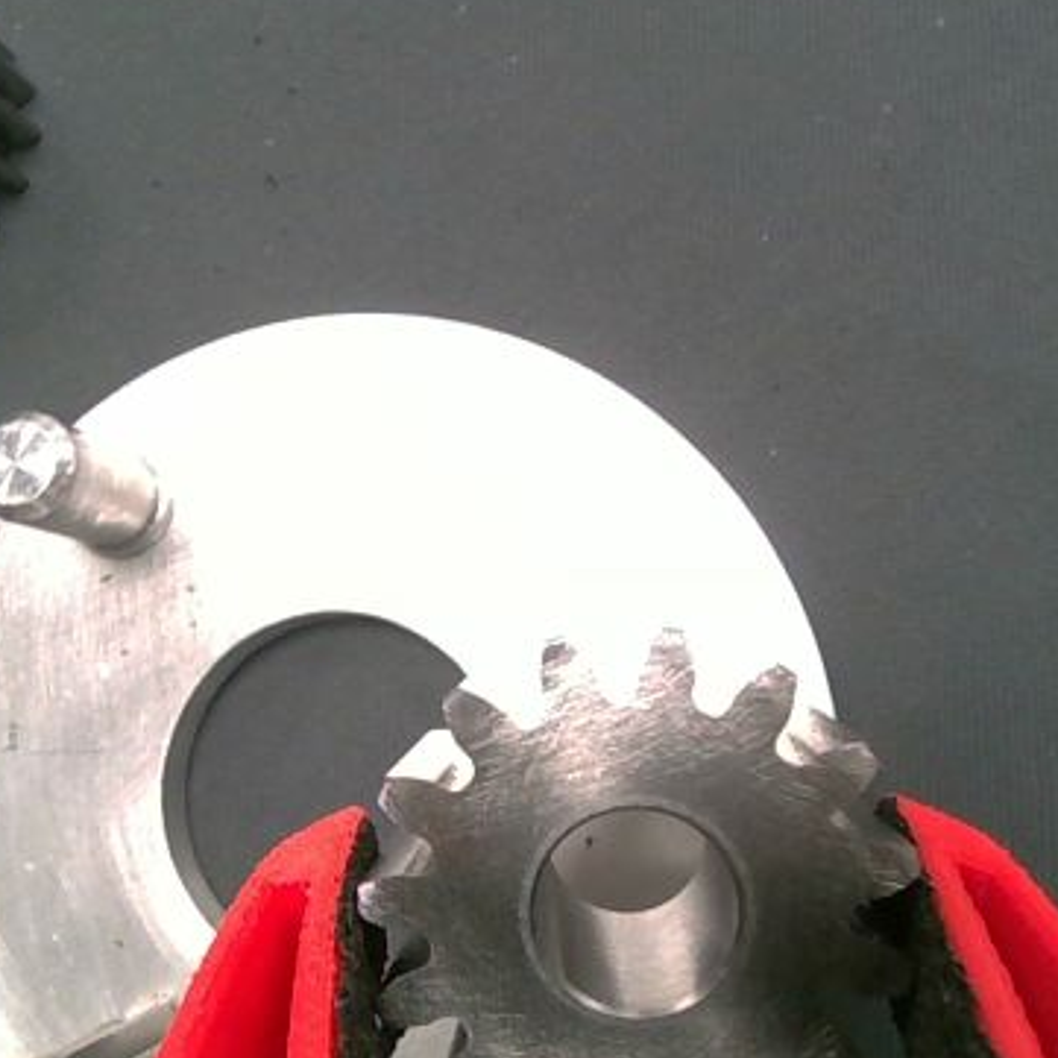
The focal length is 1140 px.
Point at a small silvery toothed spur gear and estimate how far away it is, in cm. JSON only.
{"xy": [590, 962], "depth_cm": 8.6}
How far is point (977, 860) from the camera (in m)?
0.08
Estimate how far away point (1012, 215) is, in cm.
15.6
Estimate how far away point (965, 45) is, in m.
0.16
